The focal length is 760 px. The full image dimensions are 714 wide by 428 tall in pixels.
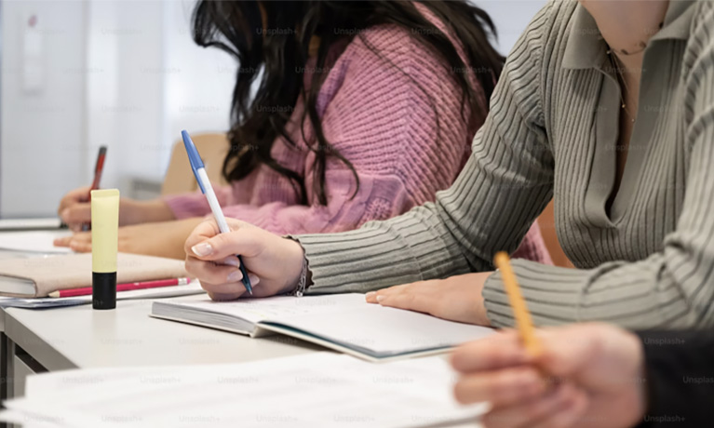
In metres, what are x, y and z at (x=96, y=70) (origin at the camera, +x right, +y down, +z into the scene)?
(-1.19, -0.66, 3.47)

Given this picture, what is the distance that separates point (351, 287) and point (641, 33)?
17.9 inches

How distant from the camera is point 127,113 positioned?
11.5ft

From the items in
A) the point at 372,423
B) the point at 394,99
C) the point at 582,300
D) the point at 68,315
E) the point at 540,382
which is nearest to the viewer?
the point at 540,382

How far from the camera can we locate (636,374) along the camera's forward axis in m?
0.45

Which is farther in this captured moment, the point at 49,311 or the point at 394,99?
the point at 394,99

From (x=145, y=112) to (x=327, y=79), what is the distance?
2.31 meters

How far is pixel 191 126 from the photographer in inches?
134

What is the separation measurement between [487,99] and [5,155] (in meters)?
2.77

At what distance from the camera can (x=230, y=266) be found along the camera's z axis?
2.90 feet

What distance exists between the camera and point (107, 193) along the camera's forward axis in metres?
0.92

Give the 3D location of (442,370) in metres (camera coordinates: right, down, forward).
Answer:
(0.07, 0.13, 0.64)

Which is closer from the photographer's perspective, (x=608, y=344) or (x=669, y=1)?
(x=608, y=344)

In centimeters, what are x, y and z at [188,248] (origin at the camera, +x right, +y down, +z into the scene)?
(-20, 4, 89)

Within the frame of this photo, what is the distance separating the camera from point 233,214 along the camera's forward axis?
146cm

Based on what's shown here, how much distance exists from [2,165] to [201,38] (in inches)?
88.4

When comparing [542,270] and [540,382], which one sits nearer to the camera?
[540,382]

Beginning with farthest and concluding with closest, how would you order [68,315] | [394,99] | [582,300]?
1. [394,99]
2. [68,315]
3. [582,300]

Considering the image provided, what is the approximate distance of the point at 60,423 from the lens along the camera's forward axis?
52 centimetres

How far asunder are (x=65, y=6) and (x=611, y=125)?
10.4ft

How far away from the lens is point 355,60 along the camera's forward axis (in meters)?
1.38

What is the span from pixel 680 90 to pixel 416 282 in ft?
1.15

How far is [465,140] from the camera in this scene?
4.44 feet
